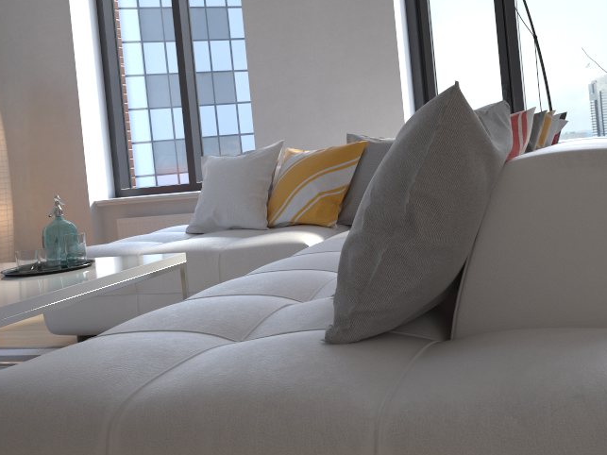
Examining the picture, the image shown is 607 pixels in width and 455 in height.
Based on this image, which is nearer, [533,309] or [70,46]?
[533,309]

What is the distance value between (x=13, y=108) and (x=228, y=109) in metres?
1.57

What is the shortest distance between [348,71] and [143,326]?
11.7 feet

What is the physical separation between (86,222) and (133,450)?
4.85m

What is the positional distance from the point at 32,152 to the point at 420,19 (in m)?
2.91

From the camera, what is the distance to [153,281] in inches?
144

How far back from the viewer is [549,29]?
518 cm

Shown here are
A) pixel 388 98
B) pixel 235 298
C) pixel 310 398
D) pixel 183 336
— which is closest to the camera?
pixel 310 398

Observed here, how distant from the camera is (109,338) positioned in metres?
1.73

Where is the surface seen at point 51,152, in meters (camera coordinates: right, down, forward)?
(-1.80, -0.54, 5.95)

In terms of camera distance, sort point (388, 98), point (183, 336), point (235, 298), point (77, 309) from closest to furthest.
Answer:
point (183, 336) < point (235, 298) < point (77, 309) < point (388, 98)

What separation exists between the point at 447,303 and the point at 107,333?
75 centimetres

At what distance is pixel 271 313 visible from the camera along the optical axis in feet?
6.16

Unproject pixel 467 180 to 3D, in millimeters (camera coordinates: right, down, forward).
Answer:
(273, -78, 1394)

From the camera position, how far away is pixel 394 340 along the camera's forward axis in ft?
4.87

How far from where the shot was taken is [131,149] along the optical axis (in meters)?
6.26

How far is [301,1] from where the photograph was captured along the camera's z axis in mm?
5210

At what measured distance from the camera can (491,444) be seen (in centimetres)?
107

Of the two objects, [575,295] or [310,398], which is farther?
[575,295]

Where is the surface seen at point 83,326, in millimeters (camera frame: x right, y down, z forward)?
(-997, 445, 3820)

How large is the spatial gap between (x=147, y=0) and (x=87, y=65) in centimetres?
67

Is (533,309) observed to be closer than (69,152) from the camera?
Yes

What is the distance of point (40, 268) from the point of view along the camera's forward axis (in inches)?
121
